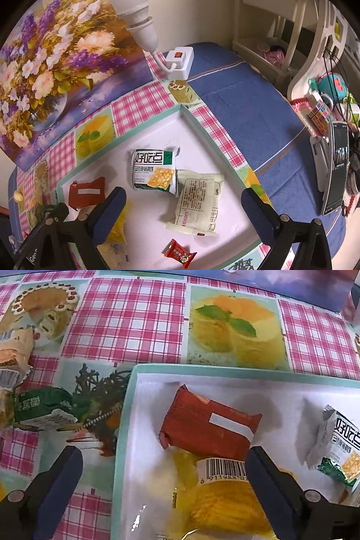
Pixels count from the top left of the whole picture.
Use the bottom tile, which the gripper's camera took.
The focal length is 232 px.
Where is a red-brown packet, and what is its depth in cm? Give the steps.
Location: (209, 426)
Endpoints: (197, 456), (218, 402)
Size in the image = √((218 − 197)² + (456 − 402)²) = 58 px
Physical size ≈ 4.5 cm
Depth = focal length × physical size ÷ size in the image = 232 × 4.5 ÷ 58 = 18.0 cm
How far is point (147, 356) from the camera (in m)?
0.22
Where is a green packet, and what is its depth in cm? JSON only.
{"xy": [43, 410], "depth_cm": 15.7}
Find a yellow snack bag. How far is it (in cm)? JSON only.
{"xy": [224, 505], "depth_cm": 12.9}
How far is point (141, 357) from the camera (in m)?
0.22
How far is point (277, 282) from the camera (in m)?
0.25
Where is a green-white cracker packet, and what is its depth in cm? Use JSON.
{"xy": [340, 448], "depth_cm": 15.9}
